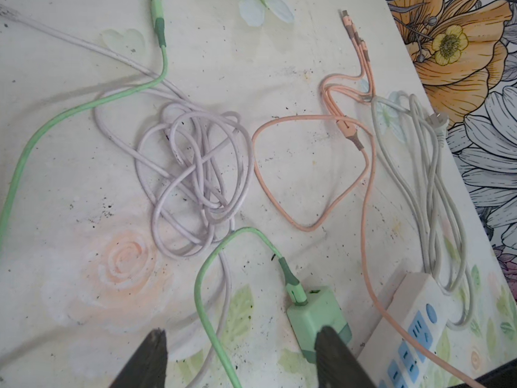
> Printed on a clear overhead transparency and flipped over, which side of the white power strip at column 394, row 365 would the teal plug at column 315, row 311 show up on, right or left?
right
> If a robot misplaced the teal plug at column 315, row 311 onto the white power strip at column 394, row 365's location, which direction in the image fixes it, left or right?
left
